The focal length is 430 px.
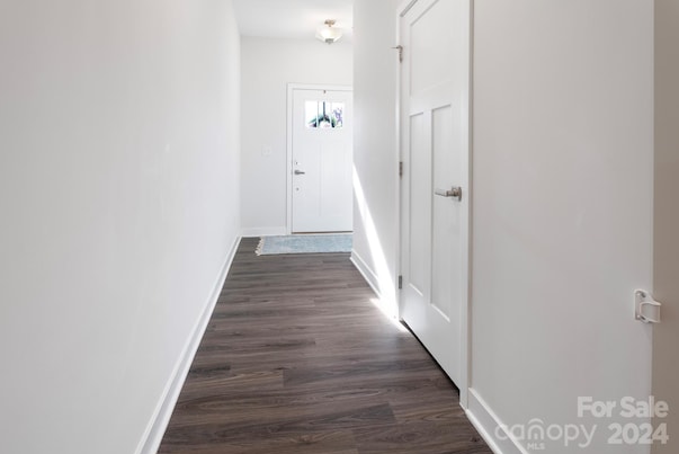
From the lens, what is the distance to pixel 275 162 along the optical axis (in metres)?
5.74

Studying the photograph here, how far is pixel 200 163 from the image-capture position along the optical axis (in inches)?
101

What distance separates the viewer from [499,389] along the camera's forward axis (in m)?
1.47

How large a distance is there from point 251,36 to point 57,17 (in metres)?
5.16

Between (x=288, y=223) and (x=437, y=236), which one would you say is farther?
(x=288, y=223)

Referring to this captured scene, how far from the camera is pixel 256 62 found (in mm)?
5583

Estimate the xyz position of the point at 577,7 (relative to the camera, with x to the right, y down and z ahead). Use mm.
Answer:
(575, -532, 1047)

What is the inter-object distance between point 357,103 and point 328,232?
2.40m

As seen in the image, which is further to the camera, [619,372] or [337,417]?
[337,417]

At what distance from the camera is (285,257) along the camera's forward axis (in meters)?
4.51

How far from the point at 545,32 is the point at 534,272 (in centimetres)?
67

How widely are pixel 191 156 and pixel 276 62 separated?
3831 millimetres

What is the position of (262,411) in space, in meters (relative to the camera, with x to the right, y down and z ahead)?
(-0.30, 0.72, 1.70)

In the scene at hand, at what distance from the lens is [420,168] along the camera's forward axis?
2.31 m

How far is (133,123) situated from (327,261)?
124 inches

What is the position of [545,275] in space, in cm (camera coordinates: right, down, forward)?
(58, 14, 122)

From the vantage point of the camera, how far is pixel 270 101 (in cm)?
566

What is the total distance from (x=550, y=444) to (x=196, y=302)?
5.85 feet

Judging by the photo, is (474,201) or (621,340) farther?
(474,201)

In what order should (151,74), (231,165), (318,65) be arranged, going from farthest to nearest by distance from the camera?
(318,65) → (231,165) → (151,74)

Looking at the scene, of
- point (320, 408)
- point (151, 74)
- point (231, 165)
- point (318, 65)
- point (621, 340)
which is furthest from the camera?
point (318, 65)

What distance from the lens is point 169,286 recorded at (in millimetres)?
1722

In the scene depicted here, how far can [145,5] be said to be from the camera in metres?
1.39
